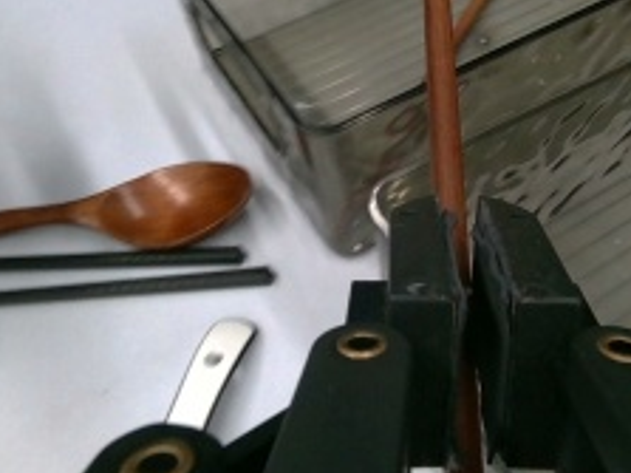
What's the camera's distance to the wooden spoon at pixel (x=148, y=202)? Looks like 265 mm.
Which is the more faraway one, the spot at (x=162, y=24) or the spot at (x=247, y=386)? The spot at (x=162, y=24) lies farther out.
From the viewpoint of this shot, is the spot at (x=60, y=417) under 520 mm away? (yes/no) Yes
